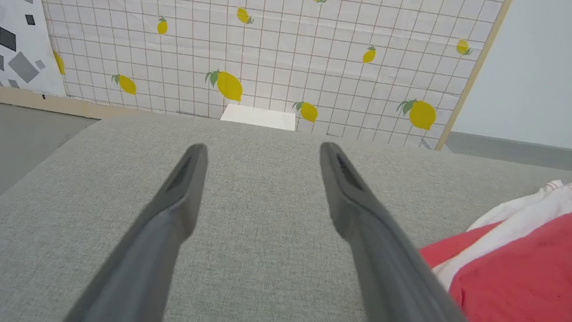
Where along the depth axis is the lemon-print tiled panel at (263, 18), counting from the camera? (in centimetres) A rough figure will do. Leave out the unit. 74
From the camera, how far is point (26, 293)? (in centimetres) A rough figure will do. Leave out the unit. 18
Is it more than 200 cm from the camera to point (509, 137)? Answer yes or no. no
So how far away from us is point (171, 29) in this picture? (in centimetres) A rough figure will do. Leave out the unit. 76
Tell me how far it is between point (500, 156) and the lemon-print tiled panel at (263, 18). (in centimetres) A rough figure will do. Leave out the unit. 104
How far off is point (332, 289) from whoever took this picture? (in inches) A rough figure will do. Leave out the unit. 9
